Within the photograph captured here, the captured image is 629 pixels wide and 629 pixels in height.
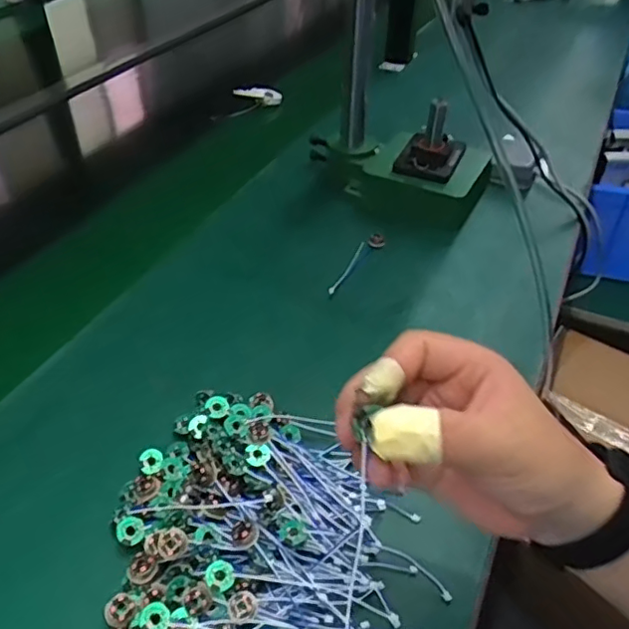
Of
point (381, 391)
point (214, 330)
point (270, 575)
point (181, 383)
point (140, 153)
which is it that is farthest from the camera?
point (140, 153)

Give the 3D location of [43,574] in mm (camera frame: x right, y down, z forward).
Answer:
(-172, 165, 378)

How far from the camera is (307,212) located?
69.9cm

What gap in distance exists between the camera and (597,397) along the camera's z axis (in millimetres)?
1024

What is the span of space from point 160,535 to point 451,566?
7.33 inches

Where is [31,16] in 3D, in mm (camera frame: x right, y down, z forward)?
(-652, -687, 1375)

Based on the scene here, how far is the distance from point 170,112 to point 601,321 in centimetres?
214.3

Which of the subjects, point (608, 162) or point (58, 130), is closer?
point (608, 162)

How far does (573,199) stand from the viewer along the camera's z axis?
718mm

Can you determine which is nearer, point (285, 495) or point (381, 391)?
point (381, 391)

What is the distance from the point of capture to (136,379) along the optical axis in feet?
1.700

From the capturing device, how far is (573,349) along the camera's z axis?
100.8 cm

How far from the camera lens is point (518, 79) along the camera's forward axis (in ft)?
4.924

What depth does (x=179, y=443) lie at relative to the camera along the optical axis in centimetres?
44.6

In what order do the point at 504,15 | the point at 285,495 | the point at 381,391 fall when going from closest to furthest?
the point at 381,391 → the point at 285,495 → the point at 504,15

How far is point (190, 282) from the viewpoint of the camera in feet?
2.055

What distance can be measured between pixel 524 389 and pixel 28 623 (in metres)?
0.321

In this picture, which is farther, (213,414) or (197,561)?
(213,414)

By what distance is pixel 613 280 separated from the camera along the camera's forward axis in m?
1.061

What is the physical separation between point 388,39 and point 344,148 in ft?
1.388

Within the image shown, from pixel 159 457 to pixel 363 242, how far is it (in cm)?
33.3

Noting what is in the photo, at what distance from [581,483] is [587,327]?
0.775 metres

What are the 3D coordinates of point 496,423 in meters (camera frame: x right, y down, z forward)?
(0.081, 0.049, 0.266)
